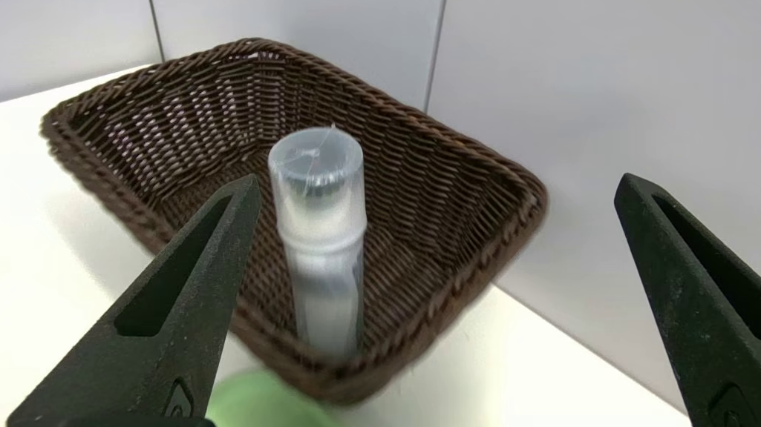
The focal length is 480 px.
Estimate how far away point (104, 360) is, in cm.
6.9
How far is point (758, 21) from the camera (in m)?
0.20
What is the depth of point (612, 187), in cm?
27.4
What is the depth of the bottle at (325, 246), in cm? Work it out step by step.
True size ≈ 3.5 cm
Edges: (284, 251), (363, 242)
Size in pixels = √((363 - 284)² + (251 - 242)²) = 80 px
Depth = focal length × true size / size in pixels = 480 × 3.5 / 80 = 21.0 cm
